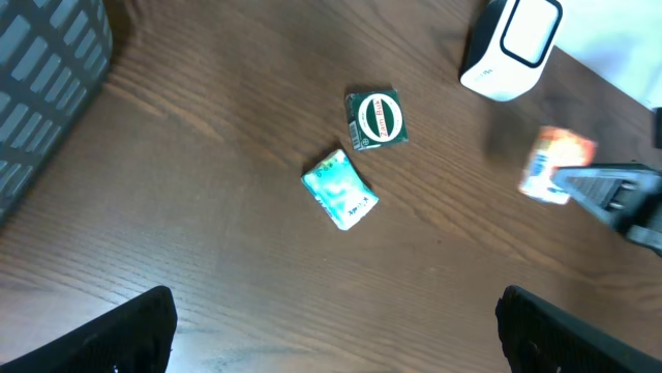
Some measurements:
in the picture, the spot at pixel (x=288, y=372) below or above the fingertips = below
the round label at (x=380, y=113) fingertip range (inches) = 12.8
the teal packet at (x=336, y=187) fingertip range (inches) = 10.5
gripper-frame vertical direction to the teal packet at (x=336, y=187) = down
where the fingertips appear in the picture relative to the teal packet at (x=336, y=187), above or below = below
